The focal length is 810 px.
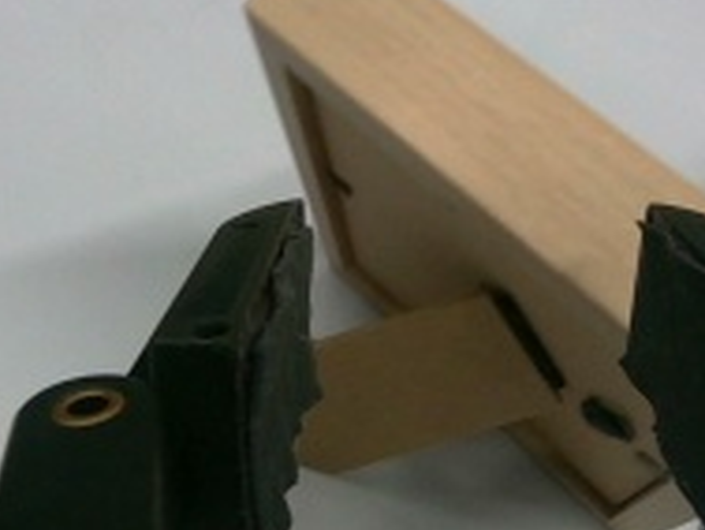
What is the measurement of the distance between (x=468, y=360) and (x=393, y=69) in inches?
2.64

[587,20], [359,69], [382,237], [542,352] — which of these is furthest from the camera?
[587,20]

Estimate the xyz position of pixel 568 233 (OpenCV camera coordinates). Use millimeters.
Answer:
(34, -5, 125)

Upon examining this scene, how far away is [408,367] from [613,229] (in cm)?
7.0

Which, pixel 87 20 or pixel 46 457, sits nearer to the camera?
pixel 46 457

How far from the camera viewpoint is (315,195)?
211 millimetres

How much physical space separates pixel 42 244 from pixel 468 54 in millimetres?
154

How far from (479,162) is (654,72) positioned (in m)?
0.27

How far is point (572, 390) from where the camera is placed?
0.580ft

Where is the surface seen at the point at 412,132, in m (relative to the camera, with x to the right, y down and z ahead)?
(0.010, -0.022, 0.136)

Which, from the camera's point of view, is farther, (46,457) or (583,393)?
(583,393)

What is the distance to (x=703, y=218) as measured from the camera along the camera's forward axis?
3.76 inches

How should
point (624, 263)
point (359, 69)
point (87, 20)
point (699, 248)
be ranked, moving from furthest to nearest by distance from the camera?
point (87, 20) → point (359, 69) → point (624, 263) → point (699, 248)

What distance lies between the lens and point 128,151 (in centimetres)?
27.4

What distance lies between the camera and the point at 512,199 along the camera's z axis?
0.13 metres

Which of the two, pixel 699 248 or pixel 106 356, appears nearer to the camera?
pixel 699 248

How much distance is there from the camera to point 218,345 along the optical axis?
73 millimetres

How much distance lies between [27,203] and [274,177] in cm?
7.8

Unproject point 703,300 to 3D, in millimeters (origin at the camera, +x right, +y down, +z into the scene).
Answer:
(37, 4, 82)

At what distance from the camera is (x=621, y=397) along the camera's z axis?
15.9cm

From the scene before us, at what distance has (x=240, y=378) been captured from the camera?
74 millimetres

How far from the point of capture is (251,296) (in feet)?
0.27

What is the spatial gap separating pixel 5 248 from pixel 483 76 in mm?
162
